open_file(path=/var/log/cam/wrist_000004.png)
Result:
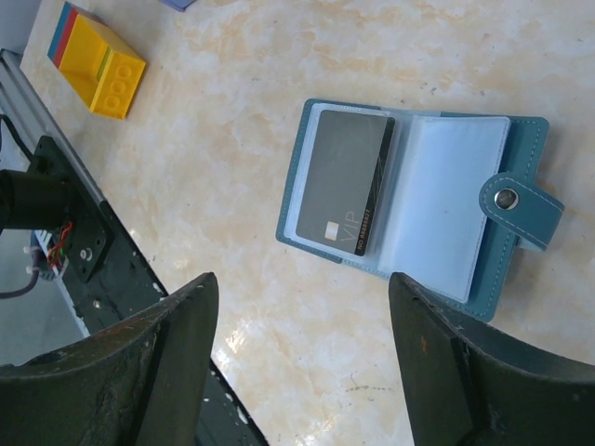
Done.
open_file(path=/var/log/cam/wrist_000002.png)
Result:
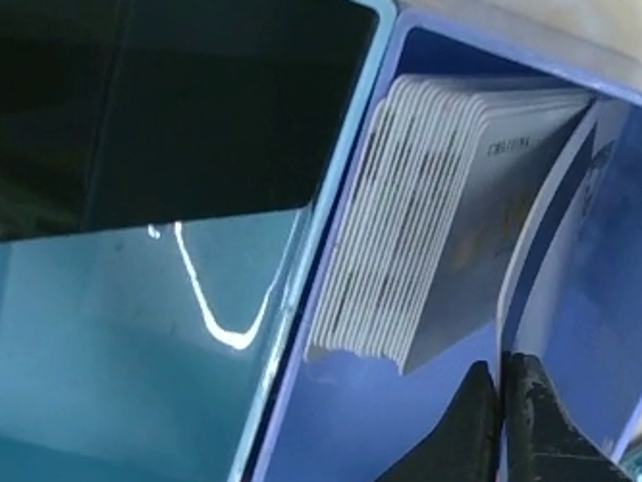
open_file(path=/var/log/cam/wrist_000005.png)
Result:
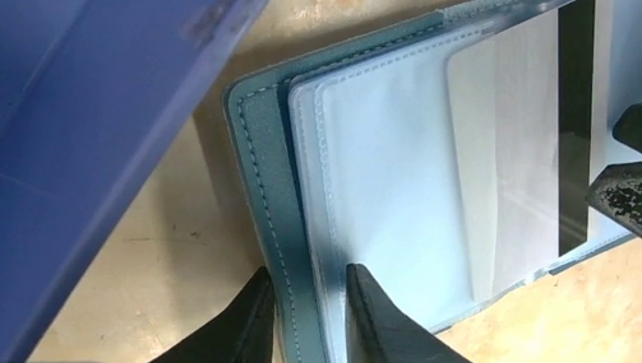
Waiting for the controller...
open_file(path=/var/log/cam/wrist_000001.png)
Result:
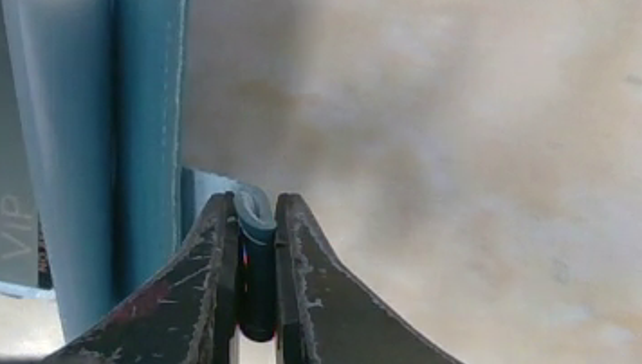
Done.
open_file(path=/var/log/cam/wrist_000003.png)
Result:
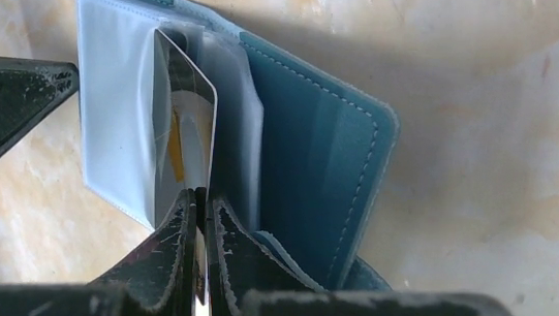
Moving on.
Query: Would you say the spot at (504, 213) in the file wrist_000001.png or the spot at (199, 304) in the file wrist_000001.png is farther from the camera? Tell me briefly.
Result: My answer is the spot at (504, 213) in the file wrist_000001.png.
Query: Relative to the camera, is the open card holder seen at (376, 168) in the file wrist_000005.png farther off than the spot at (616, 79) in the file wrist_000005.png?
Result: No.
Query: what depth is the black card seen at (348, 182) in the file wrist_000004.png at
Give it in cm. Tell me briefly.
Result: Close to 25.2 centimeters.
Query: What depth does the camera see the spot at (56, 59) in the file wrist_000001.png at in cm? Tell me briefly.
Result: Depth: 15.1 centimeters.
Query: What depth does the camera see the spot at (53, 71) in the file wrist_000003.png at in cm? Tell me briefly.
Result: About 18.8 centimeters.
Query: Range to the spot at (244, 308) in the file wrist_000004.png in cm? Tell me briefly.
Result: About 31.7 centimeters from the camera.
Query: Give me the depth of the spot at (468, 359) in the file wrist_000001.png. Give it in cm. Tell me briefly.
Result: It's about 20.9 centimeters away.
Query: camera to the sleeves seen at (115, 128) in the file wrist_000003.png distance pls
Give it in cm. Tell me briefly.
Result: The depth is 17.6 centimeters.
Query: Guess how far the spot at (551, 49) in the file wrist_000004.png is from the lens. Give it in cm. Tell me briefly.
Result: About 20.1 centimeters.
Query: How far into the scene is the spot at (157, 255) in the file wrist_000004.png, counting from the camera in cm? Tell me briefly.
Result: Somewhere near 38.4 centimeters.
